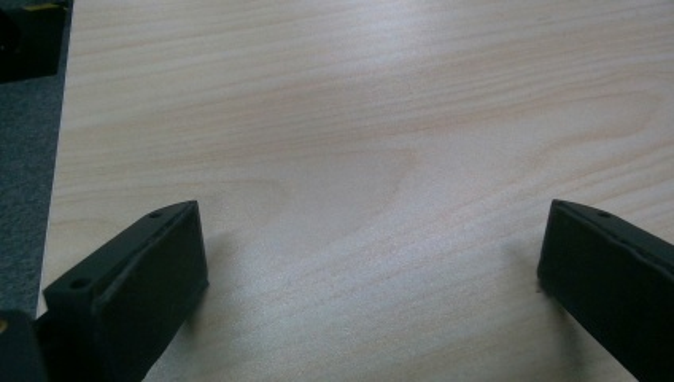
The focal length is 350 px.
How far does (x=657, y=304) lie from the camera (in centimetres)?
5.8

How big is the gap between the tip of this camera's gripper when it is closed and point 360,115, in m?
0.035

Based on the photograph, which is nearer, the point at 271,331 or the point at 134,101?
the point at 271,331

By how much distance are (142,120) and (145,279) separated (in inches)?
3.06

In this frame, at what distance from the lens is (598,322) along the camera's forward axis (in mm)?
70

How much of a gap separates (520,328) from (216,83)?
4.95 inches

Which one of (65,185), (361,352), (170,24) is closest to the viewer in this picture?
(361,352)

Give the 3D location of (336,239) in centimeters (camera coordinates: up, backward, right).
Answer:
(-1.4, -10.1, 0.0)

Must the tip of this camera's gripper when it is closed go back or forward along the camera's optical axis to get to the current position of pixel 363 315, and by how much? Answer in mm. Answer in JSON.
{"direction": "back", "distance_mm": 22}

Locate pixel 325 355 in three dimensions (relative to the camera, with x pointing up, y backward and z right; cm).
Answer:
(-4.1, -8.7, -0.3)

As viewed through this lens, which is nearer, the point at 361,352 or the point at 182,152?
the point at 361,352

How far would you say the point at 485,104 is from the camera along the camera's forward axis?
0.407 ft

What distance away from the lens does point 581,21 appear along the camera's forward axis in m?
0.145

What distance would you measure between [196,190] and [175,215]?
0.034 m

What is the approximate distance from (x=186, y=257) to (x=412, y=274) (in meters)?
0.058

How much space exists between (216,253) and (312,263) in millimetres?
28

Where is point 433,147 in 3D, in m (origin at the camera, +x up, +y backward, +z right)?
(0.015, -0.115, 0.032)

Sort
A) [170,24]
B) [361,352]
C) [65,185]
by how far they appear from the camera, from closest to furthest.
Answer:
1. [361,352]
2. [65,185]
3. [170,24]

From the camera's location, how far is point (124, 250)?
0.205ft

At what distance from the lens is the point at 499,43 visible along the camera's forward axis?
0.138 m

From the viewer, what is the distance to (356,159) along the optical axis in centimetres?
11.3

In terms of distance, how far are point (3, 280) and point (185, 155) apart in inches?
33.69

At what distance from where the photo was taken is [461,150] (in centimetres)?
11.5

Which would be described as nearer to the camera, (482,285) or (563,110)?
(482,285)

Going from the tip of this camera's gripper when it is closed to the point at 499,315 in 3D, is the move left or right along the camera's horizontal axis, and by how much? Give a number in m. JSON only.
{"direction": "right", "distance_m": 0.034}

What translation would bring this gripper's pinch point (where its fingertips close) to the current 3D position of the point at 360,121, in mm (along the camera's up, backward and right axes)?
(32, -7, -2)

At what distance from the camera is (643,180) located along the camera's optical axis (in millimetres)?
110
